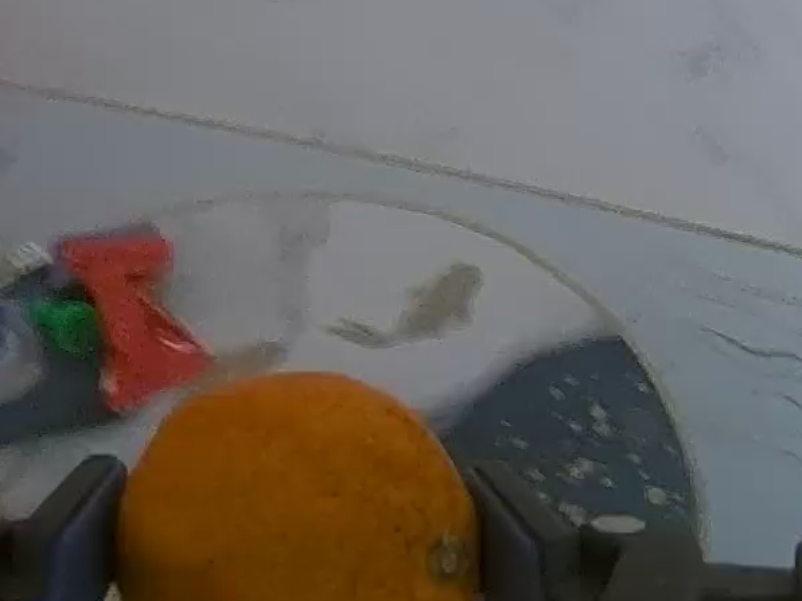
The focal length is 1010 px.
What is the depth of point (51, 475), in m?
0.291
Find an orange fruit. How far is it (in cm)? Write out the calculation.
Pixel: (295, 519)
Endpoints: (117, 549), (475, 549)
Span in pixels = 475 - 117 = 358 px
Actual span ≈ 4.4 cm
Distance = focal length × actual span / span in pixels = 1010 × 4.4 / 358 = 12.4 cm
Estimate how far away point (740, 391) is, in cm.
28.6
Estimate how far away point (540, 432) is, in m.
0.286
